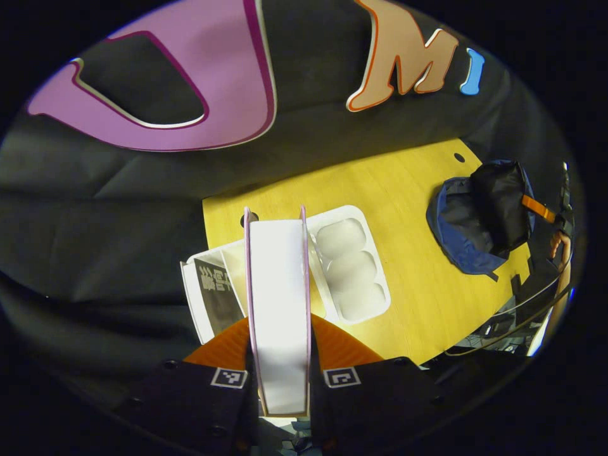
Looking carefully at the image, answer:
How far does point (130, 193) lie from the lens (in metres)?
0.29

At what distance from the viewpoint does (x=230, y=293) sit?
37.1 centimetres

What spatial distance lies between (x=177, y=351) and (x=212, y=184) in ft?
1.87

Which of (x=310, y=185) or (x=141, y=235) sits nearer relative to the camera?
(x=141, y=235)

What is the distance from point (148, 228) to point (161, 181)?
183 millimetres

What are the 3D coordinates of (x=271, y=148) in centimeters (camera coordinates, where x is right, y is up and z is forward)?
(-6.1, 17.8, 36.7)

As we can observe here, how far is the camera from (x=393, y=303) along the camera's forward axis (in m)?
0.45

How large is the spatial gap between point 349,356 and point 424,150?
0.79 meters

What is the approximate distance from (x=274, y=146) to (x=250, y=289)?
13.46 inches

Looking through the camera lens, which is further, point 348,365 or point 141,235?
point 141,235

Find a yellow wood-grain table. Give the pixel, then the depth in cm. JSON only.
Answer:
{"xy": [416, 190], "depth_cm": 56.0}

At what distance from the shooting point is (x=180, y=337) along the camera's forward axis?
451 millimetres

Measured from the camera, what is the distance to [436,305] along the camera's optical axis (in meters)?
0.43

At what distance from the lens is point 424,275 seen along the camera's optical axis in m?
0.47

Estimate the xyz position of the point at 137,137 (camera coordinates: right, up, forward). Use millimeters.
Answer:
(-231, 151, 186)

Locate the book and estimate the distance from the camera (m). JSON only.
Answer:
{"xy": [277, 303], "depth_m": 0.105}

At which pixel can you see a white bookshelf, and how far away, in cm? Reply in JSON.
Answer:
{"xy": [349, 273], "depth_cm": 33.8}

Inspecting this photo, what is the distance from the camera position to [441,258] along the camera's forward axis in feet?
1.58

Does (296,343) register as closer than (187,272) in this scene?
Yes

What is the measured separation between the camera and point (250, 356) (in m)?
0.08
